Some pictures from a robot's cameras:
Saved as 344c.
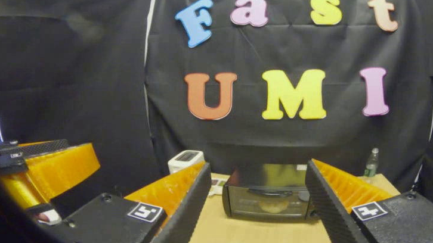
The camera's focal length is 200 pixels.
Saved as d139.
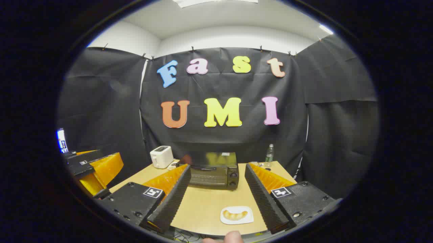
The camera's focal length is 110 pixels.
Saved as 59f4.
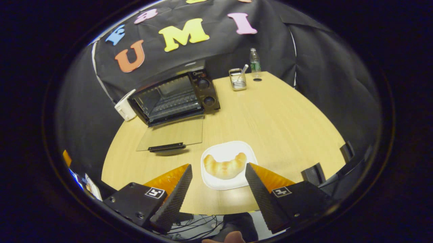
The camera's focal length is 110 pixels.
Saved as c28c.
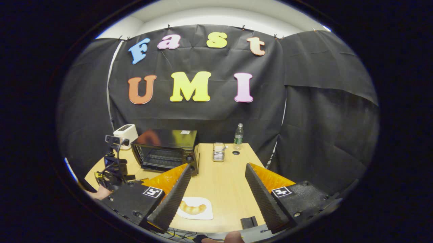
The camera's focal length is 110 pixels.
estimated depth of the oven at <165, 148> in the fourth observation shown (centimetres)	43.8
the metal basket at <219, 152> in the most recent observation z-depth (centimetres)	66.6
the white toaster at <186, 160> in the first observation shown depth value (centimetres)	89.8
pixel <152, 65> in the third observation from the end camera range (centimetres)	92.5
